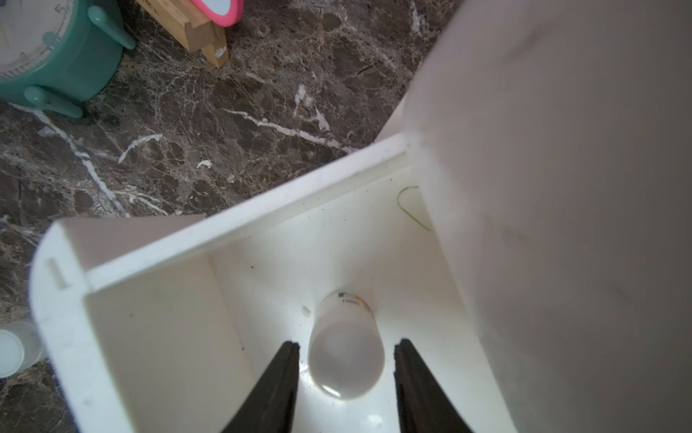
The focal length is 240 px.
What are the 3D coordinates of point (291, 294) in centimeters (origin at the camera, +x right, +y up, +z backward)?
(-2.9, -4.0, -13.4)

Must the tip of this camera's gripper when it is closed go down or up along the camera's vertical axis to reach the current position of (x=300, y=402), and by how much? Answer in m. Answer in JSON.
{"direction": "down", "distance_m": 0.047}

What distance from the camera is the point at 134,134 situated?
20.6 cm

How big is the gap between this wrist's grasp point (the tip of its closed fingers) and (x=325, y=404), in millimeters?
65

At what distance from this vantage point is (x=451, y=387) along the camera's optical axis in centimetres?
14.1

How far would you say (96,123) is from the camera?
203 mm

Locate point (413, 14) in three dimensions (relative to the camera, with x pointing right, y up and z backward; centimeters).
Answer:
(6.5, 17.6, -22.5)

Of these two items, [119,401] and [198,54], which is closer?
[119,401]

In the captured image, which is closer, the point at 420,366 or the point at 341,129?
the point at 420,366

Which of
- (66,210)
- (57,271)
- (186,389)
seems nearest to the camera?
(57,271)

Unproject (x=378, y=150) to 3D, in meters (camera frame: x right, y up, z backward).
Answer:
(0.010, 0.018, -0.072)

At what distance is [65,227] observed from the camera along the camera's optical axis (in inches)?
2.65

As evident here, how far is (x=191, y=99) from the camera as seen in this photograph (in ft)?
0.69

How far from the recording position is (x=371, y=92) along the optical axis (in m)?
0.22

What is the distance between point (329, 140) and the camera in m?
0.22

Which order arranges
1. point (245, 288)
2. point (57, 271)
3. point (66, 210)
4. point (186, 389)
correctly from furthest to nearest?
point (66, 210)
point (245, 288)
point (186, 389)
point (57, 271)

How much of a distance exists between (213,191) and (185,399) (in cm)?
15.9

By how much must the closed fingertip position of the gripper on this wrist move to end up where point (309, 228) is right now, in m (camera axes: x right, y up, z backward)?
(-0.019, 0.045, -0.039)

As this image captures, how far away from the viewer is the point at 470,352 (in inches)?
5.58

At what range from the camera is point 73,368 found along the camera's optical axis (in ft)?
0.22

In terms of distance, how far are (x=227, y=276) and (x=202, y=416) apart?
0.06 metres

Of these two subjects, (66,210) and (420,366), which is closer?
(420,366)

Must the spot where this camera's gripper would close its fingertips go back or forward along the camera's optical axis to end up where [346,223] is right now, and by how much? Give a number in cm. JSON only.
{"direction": "forward", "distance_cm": 4.0}

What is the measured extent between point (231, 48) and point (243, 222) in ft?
0.69

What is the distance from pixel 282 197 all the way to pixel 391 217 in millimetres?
81

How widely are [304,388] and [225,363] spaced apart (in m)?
0.05
